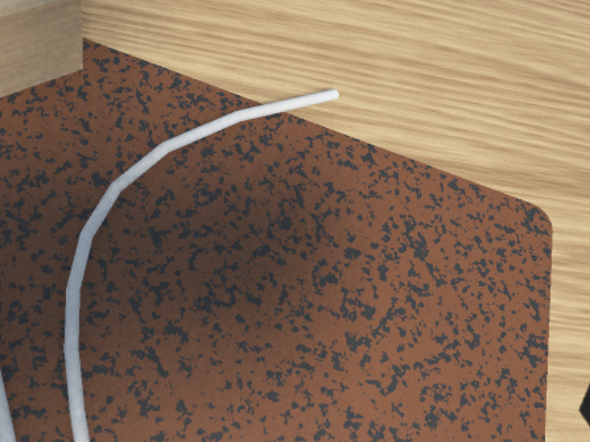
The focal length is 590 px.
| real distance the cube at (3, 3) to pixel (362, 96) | 15.2 cm |
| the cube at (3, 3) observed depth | 18.5 cm |
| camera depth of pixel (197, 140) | 23.5 cm |
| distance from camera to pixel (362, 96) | 27.0 cm |
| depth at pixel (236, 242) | 22.2 cm |
